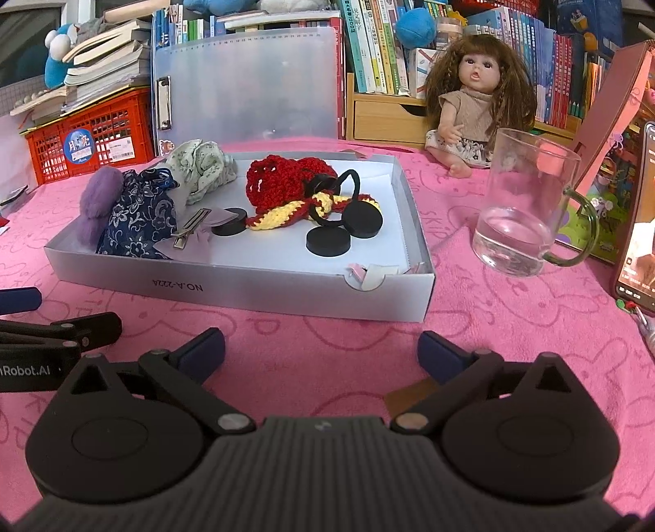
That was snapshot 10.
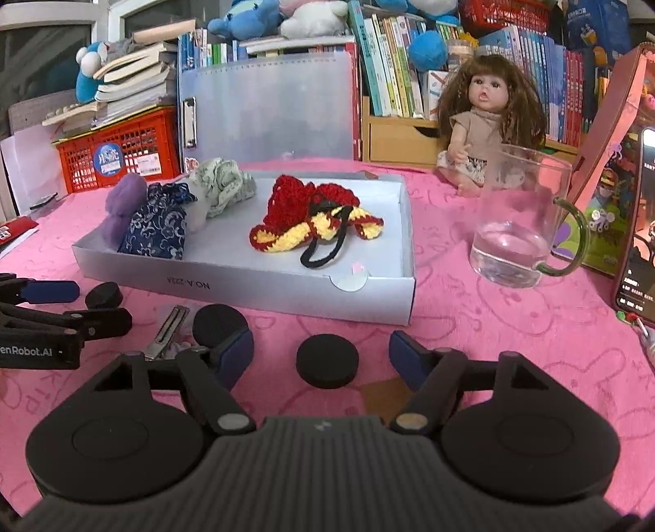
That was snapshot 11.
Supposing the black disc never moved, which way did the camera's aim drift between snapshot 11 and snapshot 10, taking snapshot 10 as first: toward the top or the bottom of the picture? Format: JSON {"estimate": "the top"}
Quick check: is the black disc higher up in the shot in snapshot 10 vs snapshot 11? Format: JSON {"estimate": "yes"}
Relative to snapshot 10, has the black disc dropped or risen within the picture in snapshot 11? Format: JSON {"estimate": "dropped"}
